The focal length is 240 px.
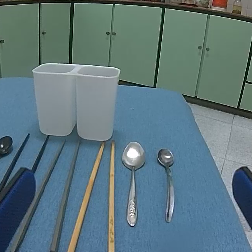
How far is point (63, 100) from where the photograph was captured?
0.405 metres

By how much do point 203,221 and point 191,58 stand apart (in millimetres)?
1684

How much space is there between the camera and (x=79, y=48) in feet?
7.363

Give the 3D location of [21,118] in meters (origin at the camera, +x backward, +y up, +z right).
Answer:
(-0.483, 0.012, -0.225)

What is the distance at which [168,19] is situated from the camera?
173.8 centimetres

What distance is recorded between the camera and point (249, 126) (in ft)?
5.373

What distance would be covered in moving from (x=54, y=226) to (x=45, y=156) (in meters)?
0.147

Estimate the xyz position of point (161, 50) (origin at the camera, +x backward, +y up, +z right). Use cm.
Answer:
(-187.7, 61.7, 28.8)

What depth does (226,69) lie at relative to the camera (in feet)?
5.517

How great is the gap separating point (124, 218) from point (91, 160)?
128 mm

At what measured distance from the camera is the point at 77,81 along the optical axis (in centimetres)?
38.3

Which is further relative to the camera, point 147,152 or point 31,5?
point 31,5

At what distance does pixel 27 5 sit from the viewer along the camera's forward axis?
1.608m

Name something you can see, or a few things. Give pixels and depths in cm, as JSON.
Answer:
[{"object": "white two-compartment plastic holder", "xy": [77, 101], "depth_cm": 40.5}]

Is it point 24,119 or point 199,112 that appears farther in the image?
point 199,112

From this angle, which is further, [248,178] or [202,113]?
[202,113]

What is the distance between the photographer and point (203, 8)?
61.82 inches

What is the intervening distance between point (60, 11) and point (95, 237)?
85.70 inches
